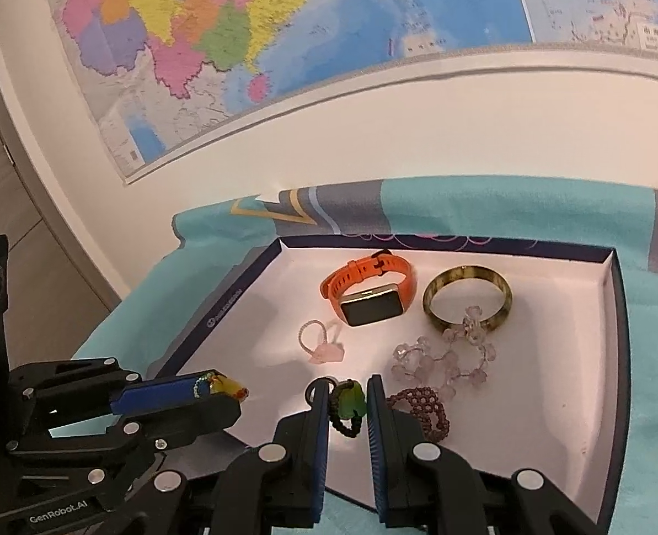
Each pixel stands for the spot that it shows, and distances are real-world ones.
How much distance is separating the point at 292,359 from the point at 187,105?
382 mm

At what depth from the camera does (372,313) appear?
233 mm

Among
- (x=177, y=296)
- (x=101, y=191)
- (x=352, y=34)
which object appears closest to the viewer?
(x=352, y=34)

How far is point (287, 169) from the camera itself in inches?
15.68

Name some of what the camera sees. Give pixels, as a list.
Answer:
- teal-and-grey cloth [646, 365]

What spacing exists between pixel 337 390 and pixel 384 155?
0.256 metres

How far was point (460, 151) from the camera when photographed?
0.888ft

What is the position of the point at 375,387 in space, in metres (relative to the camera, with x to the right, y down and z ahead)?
(0.015, 0.040, 0.107)

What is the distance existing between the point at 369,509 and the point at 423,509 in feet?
0.314

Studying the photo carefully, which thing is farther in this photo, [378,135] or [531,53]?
[378,135]

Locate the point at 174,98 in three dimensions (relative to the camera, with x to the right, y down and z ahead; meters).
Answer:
(-0.224, -0.250, 0.410)

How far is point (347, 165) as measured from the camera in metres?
0.348

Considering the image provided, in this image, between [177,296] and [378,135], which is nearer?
[378,135]

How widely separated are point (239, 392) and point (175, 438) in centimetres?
3.9

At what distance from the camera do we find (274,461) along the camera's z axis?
0.235 ft

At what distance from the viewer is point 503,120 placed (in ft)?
0.757

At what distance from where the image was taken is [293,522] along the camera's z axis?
6.2cm

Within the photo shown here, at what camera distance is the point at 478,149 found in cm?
26.0
